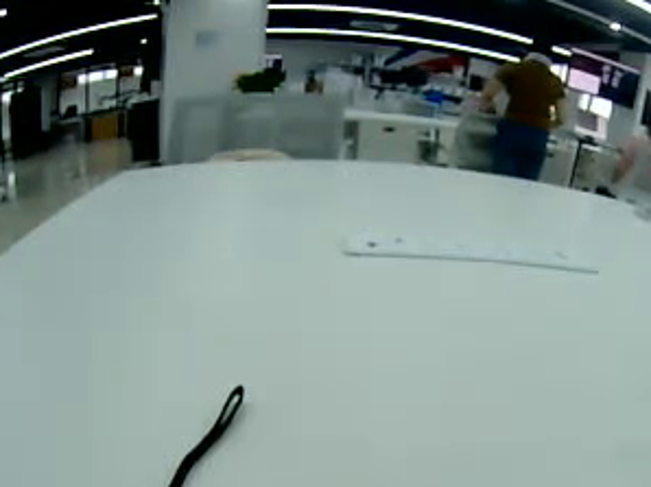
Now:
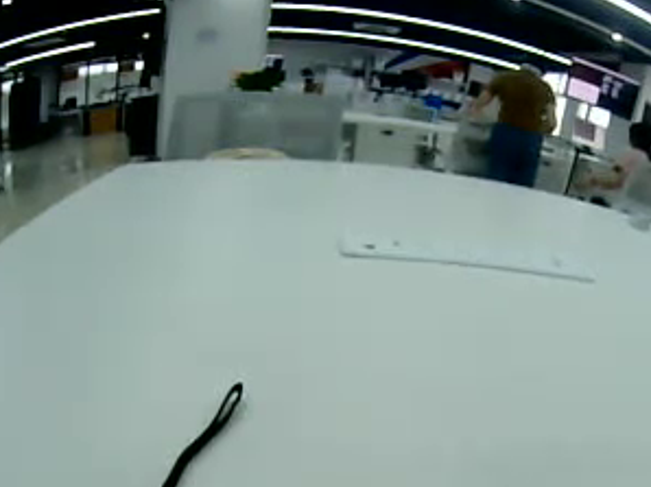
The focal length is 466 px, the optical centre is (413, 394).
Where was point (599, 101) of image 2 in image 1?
[600, 91]
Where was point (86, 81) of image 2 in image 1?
[86, 89]
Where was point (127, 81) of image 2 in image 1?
[127, 87]
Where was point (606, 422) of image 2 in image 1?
[612, 414]
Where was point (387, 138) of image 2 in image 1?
[389, 135]
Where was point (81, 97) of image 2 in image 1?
[82, 104]
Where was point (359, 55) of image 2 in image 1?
[358, 53]
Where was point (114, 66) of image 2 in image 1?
[113, 73]
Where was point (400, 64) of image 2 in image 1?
[400, 60]
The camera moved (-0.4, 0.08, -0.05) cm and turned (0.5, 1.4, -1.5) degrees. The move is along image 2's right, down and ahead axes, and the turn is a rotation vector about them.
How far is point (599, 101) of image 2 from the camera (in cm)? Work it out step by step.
Match in image 1: (600, 91)
Lens distortion: too large to triangulate
Estimated depth ~ 288.3 cm
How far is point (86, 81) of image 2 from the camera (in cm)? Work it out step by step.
Match in image 1: (86, 89)
Lens distortion: too large to triangulate
Estimated depth ~ 360.9 cm
